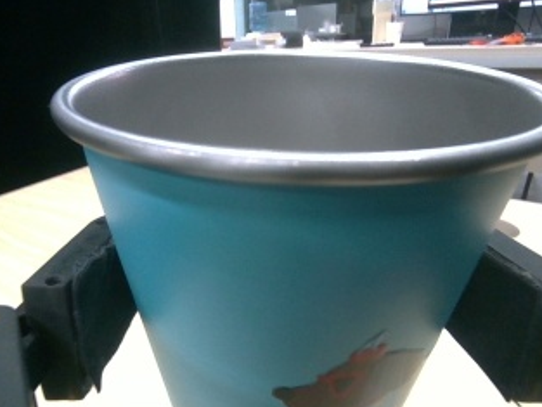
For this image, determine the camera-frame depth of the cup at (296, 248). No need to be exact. 5 centimetres
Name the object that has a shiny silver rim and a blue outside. a metal cup
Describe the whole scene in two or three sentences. A blue cup with a bare metal rim and interior fills most of the view, with a brown and reddish design on its lower side. Black gripper fingers are on either side of it, over a light-coloured table. Behind it are a dark area on the left and a cluttered desk with screens along the top.
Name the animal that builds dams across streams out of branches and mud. the beaver
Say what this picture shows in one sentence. A blue metal cup with a silver rim sits between the two black fingers of a gripper, above a pale tabletop.
